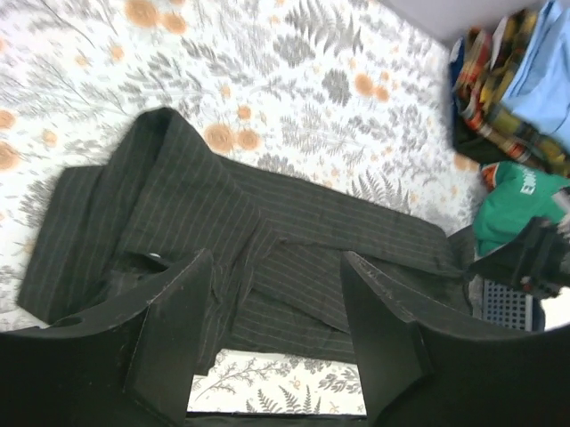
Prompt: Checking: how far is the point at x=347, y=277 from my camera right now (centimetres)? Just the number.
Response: 13

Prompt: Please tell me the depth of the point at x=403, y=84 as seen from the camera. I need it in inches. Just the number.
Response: 25

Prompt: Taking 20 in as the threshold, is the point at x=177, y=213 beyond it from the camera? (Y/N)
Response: N

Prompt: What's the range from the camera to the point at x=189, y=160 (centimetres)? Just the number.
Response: 39

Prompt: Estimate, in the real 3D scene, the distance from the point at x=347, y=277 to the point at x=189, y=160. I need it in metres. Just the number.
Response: 0.30

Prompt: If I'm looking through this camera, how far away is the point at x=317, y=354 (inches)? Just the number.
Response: 19

